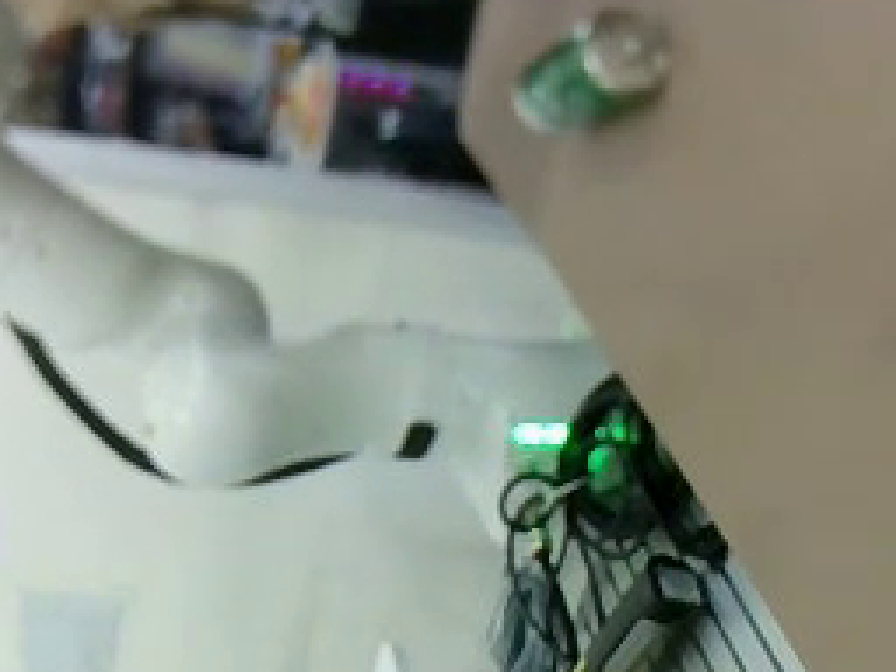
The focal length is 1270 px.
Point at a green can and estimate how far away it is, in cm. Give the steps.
Pixel: (603, 68)
Opposite edges: (571, 32), (613, 117)
Size in pixels = sqrt((613 - 571)^2 + (117 - 32)^2) = 95 px
Real size ≈ 5.6 cm
Depth = focal length * real size / size in pixels = 1270 * 5.6 / 95 = 74.9 cm
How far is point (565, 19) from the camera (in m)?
0.881
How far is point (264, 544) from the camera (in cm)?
214.2
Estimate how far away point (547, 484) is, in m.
1.070
